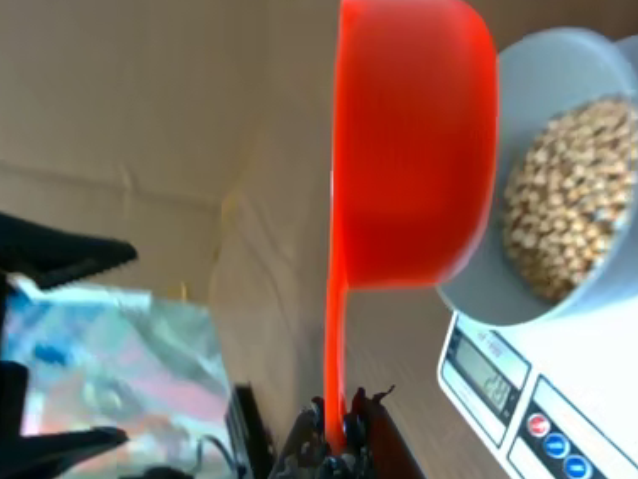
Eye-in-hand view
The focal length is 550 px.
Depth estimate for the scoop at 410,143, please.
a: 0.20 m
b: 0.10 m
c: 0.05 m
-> b: 0.10 m
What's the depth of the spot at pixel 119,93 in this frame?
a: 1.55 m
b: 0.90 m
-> b: 0.90 m
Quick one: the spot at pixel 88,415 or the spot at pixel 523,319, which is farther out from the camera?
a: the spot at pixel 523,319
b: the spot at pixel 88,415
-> b: the spot at pixel 88,415
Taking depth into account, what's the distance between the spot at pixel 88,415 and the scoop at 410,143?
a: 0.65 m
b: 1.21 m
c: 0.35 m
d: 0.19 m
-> b: 1.21 m
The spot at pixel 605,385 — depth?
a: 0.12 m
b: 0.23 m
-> b: 0.23 m
